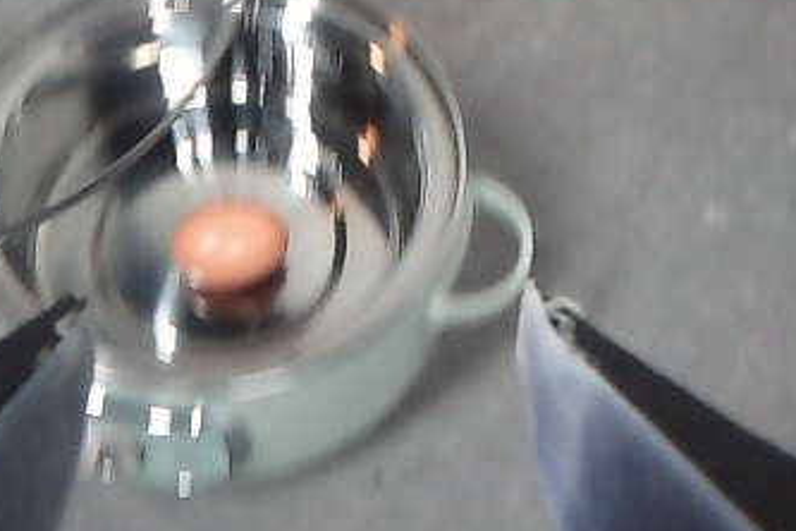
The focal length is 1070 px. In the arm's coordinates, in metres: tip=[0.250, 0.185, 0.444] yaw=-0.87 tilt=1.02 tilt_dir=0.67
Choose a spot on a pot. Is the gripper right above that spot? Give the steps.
Pot: pixel (261, 419)
Spot straight below the gripper: below the picture
Error right in the picture ≈ -0.011 m
Error up in the picture ≈ 0.110 m
Picture right, in the arm's axes = (cos(yaw), sin(yaw)) = (cos(-0.87), sin(-0.87)) = (0.645, -0.764)
Picture up, in the arm's axes = (-sin(yaw), cos(yaw)) = (0.764, 0.645)
Move = error right · picture right + error up · picture up = -0.011 · (0.645, -0.764) + 0.110 · (0.764, 0.645) = (0.077, 0.079) m
New position = tip + move = (0.250, 0.185) + (0.077, 0.079) = (0.327, 0.264) m
Length of the move = √(0.077² + 0.079²) = 0.110 m
Lined up (within 0.02 m)? 0.110 ≥ 0.02, so no
